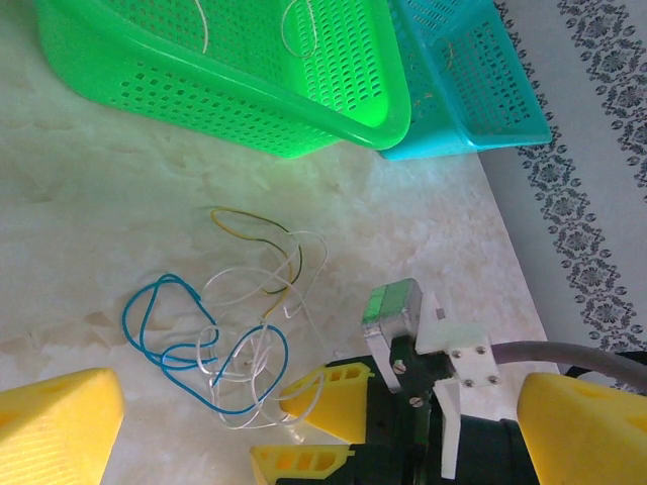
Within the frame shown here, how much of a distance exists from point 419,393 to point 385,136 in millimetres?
174

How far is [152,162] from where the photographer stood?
25.7 centimetres

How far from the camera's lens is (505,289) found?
56.1 centimetres

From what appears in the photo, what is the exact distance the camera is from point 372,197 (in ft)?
1.35

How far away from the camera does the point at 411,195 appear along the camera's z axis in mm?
466

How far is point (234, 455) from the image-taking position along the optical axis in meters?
0.23

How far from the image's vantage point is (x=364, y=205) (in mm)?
396

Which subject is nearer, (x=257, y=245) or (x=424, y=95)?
(x=257, y=245)

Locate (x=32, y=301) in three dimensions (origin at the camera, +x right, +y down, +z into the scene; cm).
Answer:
(-13.8, 2.7, 19.0)

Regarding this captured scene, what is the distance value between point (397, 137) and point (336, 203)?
0.327ft

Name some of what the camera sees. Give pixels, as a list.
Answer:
- yellow-green cord [260,238]
- cables [217,338]

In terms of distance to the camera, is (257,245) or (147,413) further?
(257,245)

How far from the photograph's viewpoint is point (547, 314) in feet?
2.20

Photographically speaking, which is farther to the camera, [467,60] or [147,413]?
[467,60]

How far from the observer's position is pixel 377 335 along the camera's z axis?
166 millimetres

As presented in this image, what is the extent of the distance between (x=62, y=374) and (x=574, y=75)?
758 mm

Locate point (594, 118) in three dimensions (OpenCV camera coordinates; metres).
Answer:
(0.429, -0.196, 0.606)

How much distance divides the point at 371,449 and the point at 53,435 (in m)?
0.15
